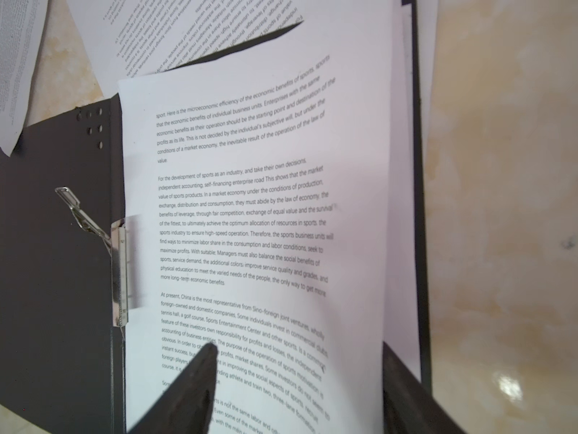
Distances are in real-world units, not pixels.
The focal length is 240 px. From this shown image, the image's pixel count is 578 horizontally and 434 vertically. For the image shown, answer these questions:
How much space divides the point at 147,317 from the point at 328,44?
0.22m

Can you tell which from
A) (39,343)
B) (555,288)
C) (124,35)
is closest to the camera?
(555,288)

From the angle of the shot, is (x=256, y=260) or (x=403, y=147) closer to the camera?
(x=403, y=147)

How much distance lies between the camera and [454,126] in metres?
0.12

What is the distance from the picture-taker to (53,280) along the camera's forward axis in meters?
0.26

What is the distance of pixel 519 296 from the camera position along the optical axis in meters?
0.11

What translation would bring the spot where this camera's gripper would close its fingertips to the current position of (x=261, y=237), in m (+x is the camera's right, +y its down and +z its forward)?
(-0.018, -0.039, 0.061)

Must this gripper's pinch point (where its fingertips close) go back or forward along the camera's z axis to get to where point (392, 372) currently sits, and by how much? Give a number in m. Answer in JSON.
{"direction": "back", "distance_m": 0.019}

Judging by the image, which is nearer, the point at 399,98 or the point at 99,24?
the point at 399,98

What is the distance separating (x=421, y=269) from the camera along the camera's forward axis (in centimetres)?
12.3

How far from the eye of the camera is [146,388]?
0.647 ft

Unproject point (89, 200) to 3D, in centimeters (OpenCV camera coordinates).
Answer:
(-19.1, -1.5, 23.5)

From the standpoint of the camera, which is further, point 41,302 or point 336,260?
point 41,302

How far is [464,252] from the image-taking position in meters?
0.12

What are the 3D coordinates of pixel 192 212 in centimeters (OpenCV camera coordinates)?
(-7.0, -0.3, 17.9)

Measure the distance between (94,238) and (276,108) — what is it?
209mm

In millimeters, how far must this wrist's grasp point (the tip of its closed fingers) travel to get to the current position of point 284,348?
59

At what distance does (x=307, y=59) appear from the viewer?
0.14 m

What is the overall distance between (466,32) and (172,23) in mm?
208

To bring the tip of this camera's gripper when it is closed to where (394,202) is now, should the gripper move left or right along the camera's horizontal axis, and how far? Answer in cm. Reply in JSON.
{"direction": "right", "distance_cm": 5.4}

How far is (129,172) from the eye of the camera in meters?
0.20

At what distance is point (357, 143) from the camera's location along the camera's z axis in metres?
0.13

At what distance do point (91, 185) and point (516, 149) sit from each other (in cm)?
31.9

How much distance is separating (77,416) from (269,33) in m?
0.36

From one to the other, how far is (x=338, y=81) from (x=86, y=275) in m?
0.27

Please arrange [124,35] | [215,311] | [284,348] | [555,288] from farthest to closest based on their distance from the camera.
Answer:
[124,35] > [215,311] > [284,348] > [555,288]

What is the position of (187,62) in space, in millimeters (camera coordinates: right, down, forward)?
(-77, -109, 185)
